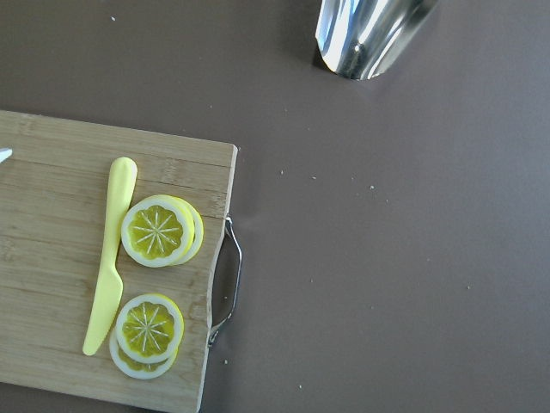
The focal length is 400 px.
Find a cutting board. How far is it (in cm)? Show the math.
Position in the image: (54, 176)
Edge pixels: (80, 394), (119, 127)
Span in the image = √((119 − 80)² + (394 − 127)²) = 270 px
Physical span ≈ 23.7 cm
Depth = focal length × physical span / span in the image = 400 × 23.7 / 270 = 35.1 cm
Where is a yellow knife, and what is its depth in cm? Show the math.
Position in the image: (123, 174)
Edge pixels: (98, 348), (127, 158)
Span in the image = √((127 − 98)² + (348 − 158)²) = 192 px
Physical span ≈ 16.7 cm
Depth = focal length × physical span / span in the image = 400 × 16.7 / 192 = 34.8 cm
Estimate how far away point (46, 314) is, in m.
0.348
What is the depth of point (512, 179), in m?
0.350
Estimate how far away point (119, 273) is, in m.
0.344
